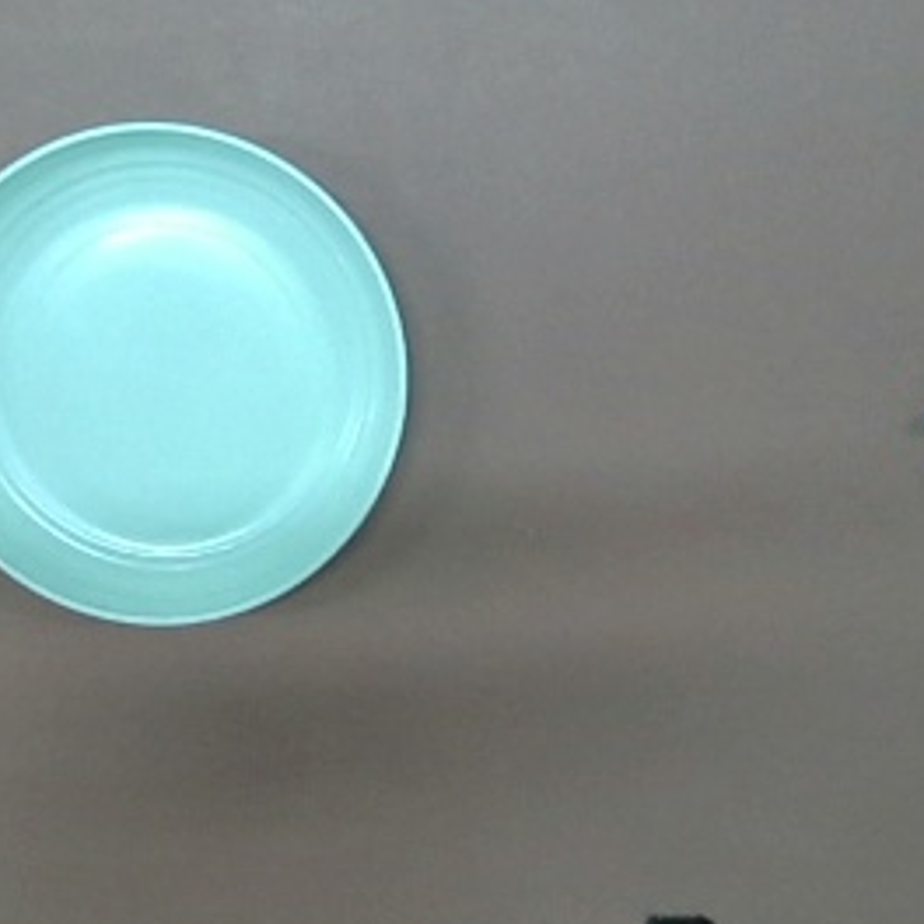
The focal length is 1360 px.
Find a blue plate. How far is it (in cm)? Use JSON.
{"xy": [155, 348], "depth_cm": 54.6}
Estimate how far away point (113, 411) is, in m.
0.549
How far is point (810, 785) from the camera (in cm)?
57.5
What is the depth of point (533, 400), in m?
0.552
